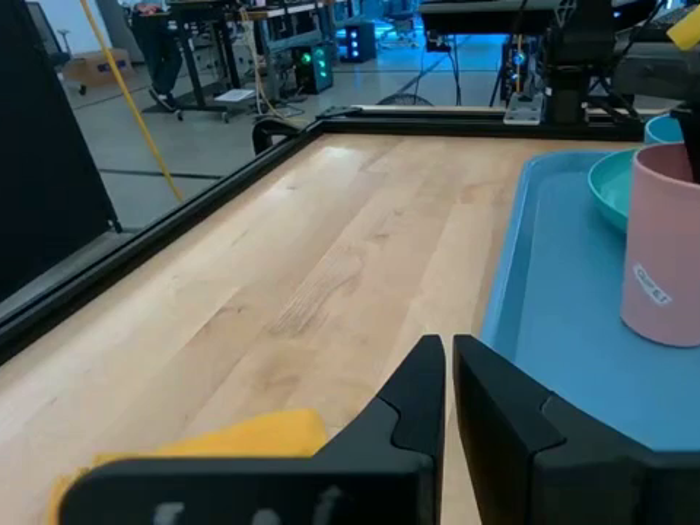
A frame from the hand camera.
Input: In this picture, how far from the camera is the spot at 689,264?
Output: I'd say 0.248 m.
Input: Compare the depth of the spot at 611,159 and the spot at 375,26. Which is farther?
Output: My answer is the spot at 375,26.
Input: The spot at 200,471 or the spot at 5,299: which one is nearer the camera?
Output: The spot at 200,471, by the look of it.
